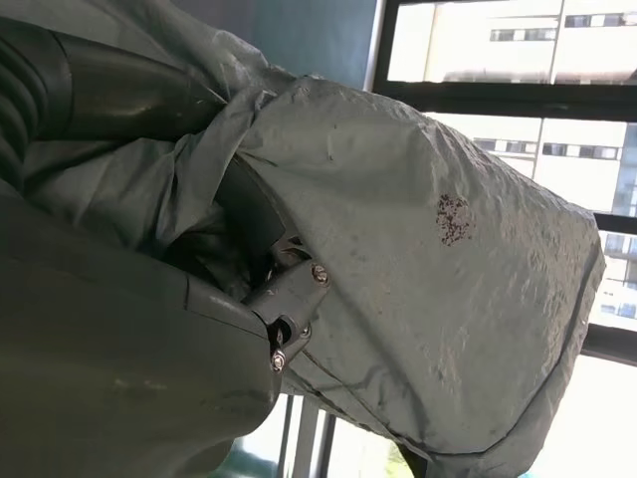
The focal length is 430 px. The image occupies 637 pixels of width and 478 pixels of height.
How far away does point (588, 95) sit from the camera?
1935 mm

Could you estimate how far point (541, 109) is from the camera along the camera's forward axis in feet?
6.659

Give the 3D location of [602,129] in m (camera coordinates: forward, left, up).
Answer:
(1.969, -1.311, 0.502)

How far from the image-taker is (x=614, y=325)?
1.872 meters

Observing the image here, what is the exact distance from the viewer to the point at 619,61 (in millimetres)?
1905

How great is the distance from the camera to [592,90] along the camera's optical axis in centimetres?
192.9

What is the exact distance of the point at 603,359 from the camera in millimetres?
1861

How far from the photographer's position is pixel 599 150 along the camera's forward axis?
6.457ft

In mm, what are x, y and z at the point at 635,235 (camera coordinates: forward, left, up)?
(1878, -1400, 15)

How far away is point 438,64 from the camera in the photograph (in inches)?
86.43

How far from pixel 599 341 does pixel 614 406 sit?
27.9cm

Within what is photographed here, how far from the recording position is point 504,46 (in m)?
2.073

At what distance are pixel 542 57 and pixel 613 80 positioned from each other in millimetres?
318

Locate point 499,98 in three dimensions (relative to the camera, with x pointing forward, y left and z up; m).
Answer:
(2.046, -0.862, 0.672)
